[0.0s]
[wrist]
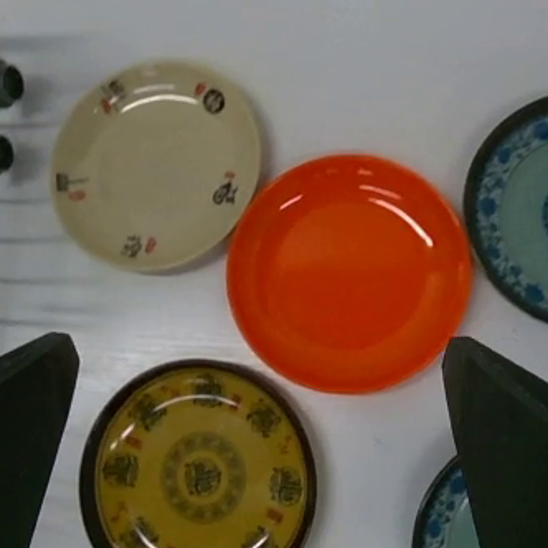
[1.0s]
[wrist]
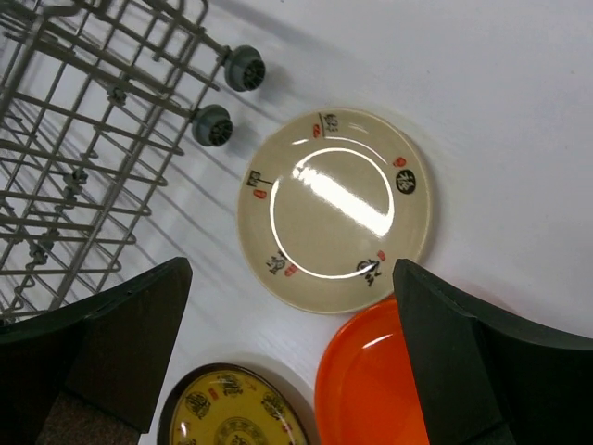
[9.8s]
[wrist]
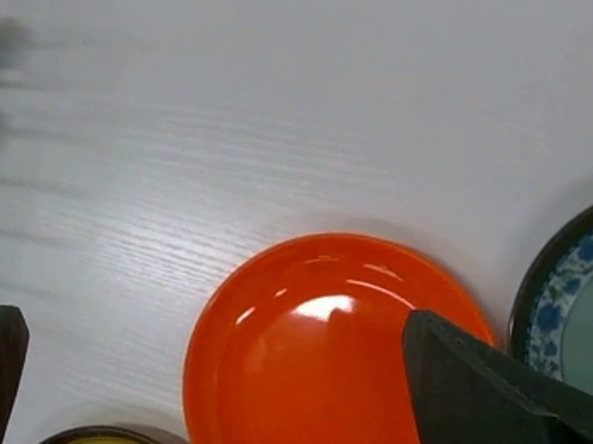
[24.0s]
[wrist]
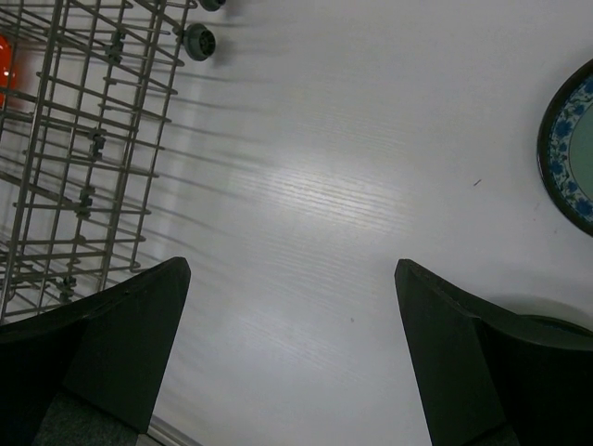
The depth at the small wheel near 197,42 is 363 mm.
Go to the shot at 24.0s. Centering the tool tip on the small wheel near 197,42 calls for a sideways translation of 104 mm to the left.
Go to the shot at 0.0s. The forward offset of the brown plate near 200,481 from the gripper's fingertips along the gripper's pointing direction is 78 mm.
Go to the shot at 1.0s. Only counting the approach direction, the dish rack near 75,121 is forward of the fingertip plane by 271 mm.
